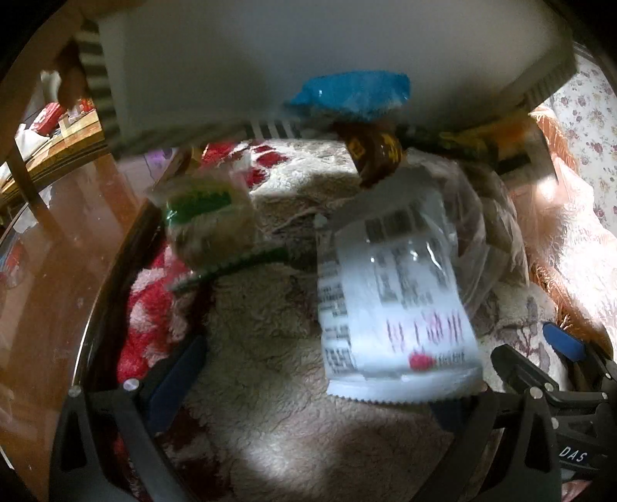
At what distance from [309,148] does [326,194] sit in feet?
0.271

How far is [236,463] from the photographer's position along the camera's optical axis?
2.71 inches

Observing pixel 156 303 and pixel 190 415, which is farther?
pixel 156 303

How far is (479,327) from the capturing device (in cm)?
10.3

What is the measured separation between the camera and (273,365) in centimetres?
9.7

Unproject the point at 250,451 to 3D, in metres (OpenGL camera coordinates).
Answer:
(-0.023, -0.077, -0.073)

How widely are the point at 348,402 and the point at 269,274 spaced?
0.070m

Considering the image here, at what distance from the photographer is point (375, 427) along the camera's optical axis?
0.081m

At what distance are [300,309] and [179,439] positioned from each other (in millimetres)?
85

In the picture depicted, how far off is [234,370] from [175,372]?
28 millimetres

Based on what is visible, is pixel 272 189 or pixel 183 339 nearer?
pixel 183 339

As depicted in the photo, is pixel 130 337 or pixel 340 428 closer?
pixel 340 428

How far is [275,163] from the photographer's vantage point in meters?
0.196

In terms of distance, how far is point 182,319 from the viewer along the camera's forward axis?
10.7cm

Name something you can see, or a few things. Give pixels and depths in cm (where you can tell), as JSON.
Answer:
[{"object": "green label", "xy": [200, 203]}, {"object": "blue packet", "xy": [351, 95]}, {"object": "brown wrapper", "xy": [376, 155]}, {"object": "white snack packet", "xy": [393, 309]}, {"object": "fleece blanket", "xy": [278, 436], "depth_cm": 7.9}]

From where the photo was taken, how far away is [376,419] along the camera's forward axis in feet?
0.273

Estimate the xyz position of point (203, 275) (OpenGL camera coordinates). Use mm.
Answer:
(-52, -5, -114)

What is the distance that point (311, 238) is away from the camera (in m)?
0.141
